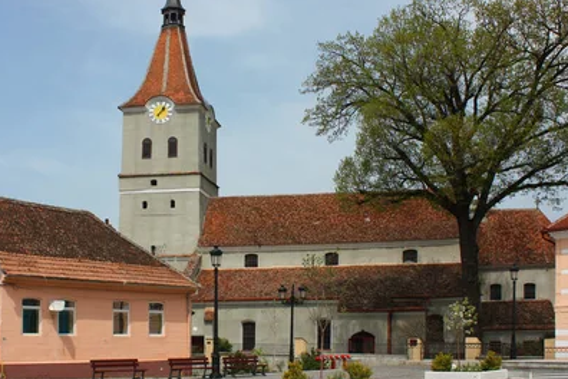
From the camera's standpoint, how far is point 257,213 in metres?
59.8

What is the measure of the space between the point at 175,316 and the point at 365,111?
481 inches

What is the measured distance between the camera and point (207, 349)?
149 feet

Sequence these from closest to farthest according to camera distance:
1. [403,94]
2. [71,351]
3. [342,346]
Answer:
[71,351] < [403,94] < [342,346]

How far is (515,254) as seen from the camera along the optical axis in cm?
5348

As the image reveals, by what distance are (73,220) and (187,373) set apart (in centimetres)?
823

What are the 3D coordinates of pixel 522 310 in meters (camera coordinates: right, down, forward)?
(12.42, 6.31, 50.59)

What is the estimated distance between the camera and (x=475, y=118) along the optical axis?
136 ft

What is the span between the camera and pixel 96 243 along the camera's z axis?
36631mm

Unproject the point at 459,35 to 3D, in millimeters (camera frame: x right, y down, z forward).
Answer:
(7606, -6689, 41793)

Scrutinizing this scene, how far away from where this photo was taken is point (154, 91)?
205 ft

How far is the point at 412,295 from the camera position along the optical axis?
51242 millimetres

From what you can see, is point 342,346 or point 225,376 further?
point 342,346

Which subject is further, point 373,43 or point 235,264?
point 235,264

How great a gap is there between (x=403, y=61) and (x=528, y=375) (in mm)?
19562

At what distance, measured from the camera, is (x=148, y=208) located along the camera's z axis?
60.6 metres

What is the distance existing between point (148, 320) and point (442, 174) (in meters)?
14.0

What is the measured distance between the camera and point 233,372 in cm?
3320

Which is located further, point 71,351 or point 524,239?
point 524,239

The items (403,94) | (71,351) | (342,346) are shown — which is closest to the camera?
(71,351)

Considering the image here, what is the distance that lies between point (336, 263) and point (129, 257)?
2140 centimetres

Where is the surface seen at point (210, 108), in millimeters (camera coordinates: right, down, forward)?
(-4901, -5377, 63135)

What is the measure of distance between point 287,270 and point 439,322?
32.3 ft
